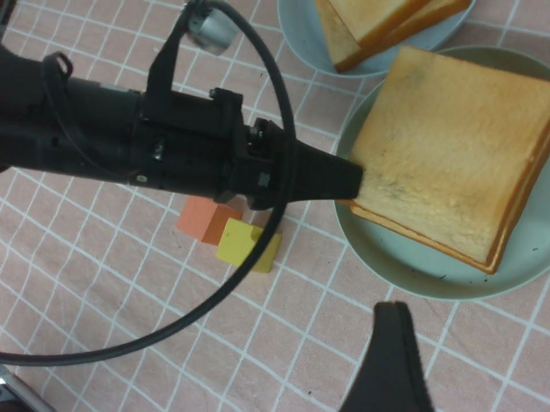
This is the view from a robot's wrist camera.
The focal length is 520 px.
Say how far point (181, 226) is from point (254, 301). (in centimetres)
8.9 centimetres
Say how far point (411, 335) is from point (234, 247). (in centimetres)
33.1 centimetres
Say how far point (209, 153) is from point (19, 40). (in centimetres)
54.5 centimetres
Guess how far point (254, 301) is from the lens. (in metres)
0.443 metres
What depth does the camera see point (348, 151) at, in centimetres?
41.5 centimetres
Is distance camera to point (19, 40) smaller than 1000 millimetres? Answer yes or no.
Yes
